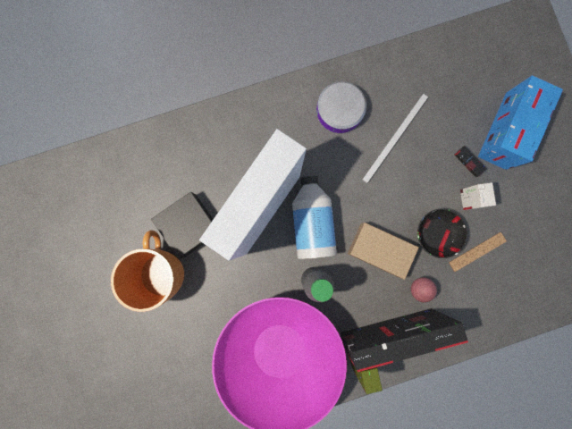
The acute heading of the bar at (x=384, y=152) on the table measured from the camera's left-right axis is 54 deg.
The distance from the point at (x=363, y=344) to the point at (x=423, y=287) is 14.9 centimetres.
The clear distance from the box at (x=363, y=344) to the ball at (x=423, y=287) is 1.8 centimetres.
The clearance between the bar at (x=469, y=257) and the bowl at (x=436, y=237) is 1.9 centimetres.
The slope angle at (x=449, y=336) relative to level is 0 deg.
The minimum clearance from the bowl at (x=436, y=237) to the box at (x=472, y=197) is 2.1 centimetres.
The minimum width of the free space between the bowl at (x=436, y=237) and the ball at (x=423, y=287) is 3.8 centimetres.
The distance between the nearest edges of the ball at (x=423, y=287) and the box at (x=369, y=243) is 2.0 centimetres.
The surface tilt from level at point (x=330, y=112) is 0 deg.
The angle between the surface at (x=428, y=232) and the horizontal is 0 deg.
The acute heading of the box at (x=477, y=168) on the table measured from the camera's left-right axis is 48 deg.
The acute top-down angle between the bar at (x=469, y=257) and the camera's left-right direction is 30 deg.
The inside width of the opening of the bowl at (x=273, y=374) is 20.0 centimetres.
